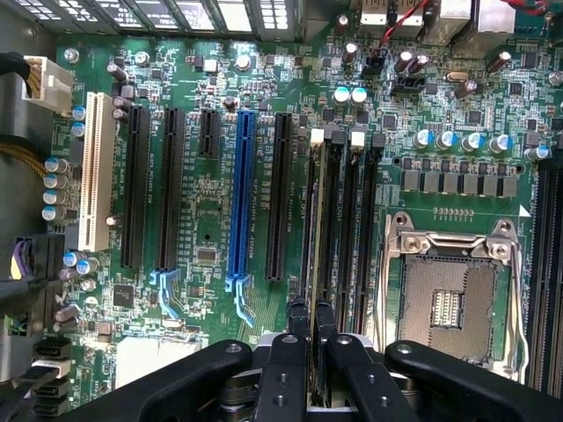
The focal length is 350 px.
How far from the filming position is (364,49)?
19.0cm

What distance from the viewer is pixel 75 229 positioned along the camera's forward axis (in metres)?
0.20

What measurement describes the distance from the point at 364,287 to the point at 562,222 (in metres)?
0.11

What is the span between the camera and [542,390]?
0.19 metres

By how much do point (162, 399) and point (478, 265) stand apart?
174 mm

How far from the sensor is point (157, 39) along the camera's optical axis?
0.20m

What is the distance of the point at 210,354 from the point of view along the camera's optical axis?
0.323 ft

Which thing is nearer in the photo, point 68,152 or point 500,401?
point 500,401

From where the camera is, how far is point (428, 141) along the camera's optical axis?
0.18m

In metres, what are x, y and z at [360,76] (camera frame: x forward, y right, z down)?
(0.191, 0.044, -0.077)

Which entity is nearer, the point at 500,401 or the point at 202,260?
the point at 500,401

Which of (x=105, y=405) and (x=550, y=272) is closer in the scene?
(x=105, y=405)

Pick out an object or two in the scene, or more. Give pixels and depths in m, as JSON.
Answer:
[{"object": "open processor socket", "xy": [449, 298], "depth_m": 0.188}, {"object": "ram", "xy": [316, 220], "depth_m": 0.190}]

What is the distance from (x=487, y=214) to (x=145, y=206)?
7.50 inches

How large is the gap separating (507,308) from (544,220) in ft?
0.17

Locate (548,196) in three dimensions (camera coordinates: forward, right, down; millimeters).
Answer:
(184, 144, -10)

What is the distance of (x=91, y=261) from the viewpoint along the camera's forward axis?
196 mm

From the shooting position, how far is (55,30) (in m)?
0.20
